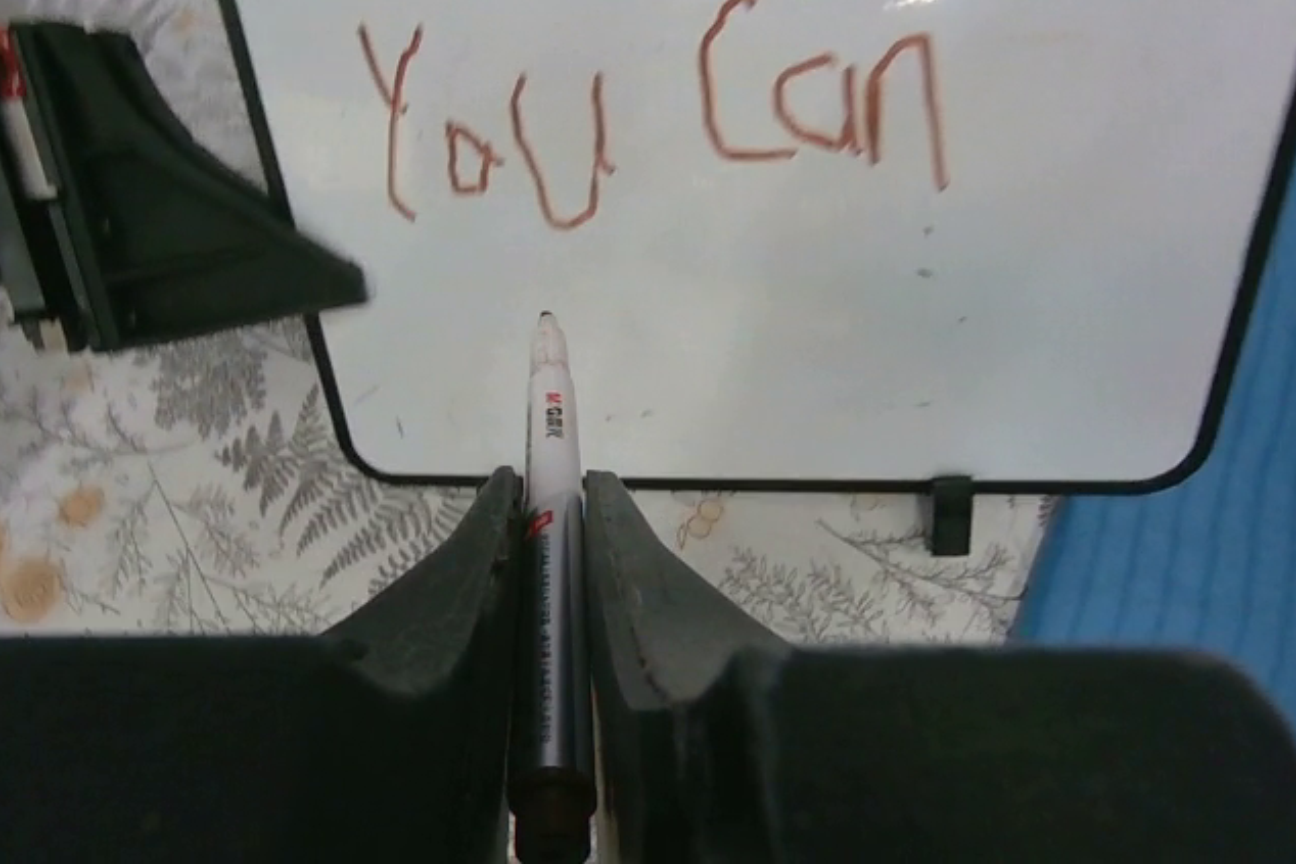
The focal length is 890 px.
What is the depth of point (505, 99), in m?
0.263
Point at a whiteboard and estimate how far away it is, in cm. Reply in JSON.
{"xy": [845, 133], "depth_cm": 25.0}
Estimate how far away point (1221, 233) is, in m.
0.244
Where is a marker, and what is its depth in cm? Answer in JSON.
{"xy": [550, 766], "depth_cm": 9.1}
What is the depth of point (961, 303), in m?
0.269
